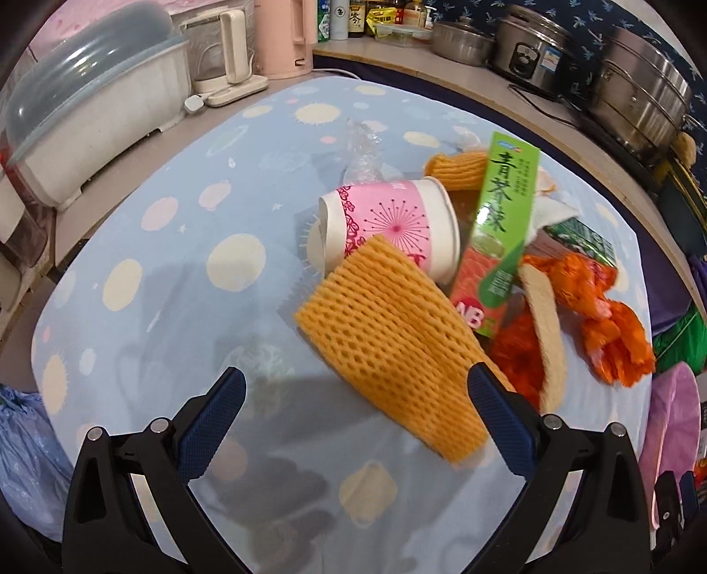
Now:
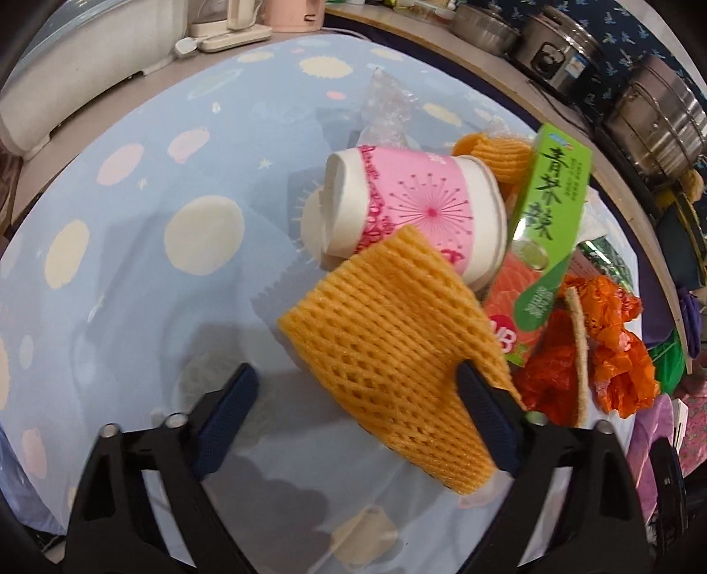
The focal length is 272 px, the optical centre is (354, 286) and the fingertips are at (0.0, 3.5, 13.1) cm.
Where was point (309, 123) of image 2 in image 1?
[307, 168]
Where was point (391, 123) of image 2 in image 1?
[364, 163]
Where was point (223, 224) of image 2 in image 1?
[249, 253]
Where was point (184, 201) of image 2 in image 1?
[218, 239]
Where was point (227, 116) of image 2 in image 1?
[242, 169]
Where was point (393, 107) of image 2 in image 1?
[363, 150]
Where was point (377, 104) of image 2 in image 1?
[352, 149]
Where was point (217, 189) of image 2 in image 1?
[243, 228]
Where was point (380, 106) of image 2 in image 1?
[354, 150]
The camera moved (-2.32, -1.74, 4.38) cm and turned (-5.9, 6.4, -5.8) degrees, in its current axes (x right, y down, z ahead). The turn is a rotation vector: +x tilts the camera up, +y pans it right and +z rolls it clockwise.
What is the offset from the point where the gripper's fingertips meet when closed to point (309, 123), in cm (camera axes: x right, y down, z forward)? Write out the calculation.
Match in image 1: (307, 168)
Lens distortion: too large to triangulate
Depth ~ 18.5 cm
Right of the camera ~ -3.5 cm
Down from the camera ~ -12.9 cm
Offset = (right, down, depth) - fingertips = (-3.5, -12.9, 18.5) - (0.0, 3.5, 13.1) = (-3.5, -16.4, 5.4) cm
Between the fingers? no
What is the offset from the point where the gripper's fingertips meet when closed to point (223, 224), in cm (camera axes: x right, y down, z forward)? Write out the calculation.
Match in image 1: (249, 253)
Lens distortion: too large to triangulate
Depth ~ 13.7 cm
Right of the camera ~ -7.3 cm
Down from the camera ~ -3.5 cm
Offset = (right, down, depth) - fingertips = (-7.3, -3.5, 13.7) - (0.0, 3.5, 13.1) = (-7.3, -7.0, 0.6) cm
Between the fingers? no
